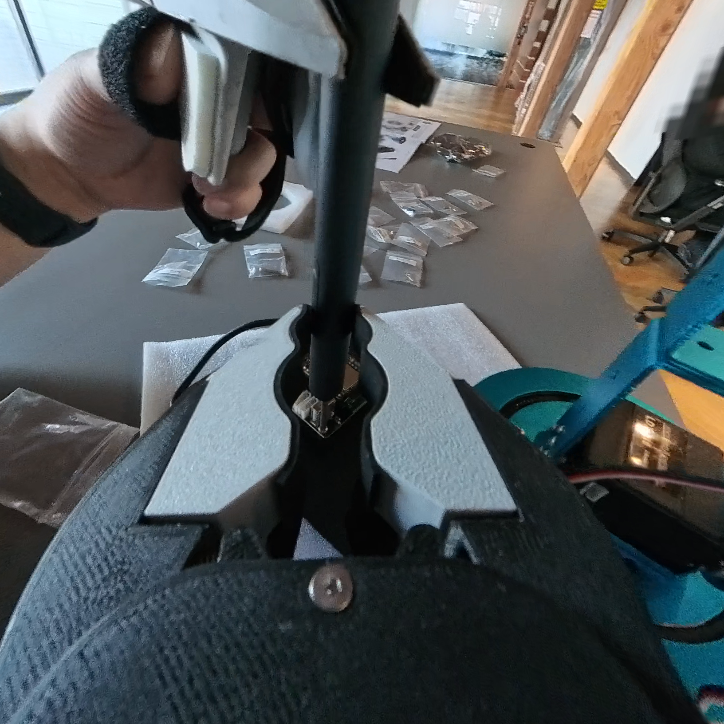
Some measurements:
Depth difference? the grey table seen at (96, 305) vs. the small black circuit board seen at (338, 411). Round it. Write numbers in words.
Seven centimetres.
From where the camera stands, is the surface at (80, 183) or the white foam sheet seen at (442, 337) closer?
The surface at (80, 183).
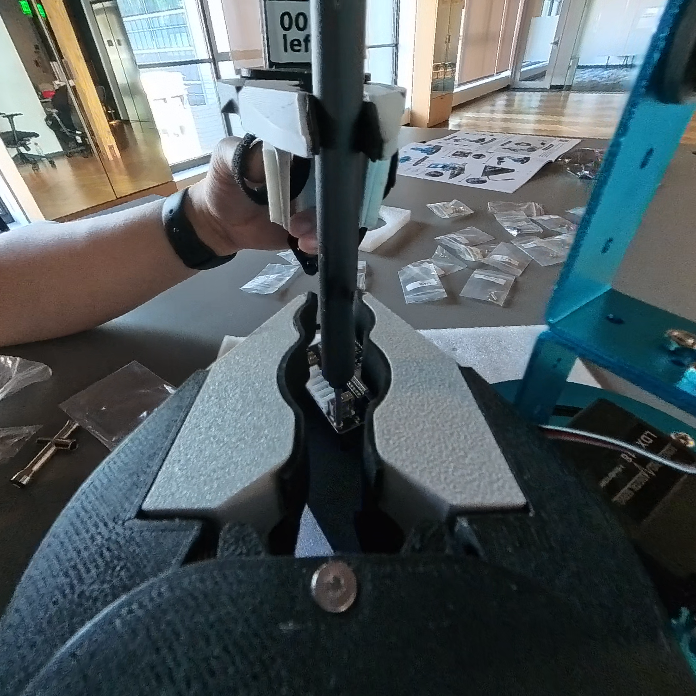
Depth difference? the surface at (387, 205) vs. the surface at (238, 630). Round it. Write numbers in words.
Fifty-two centimetres.
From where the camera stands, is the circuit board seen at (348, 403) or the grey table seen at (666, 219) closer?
The circuit board.
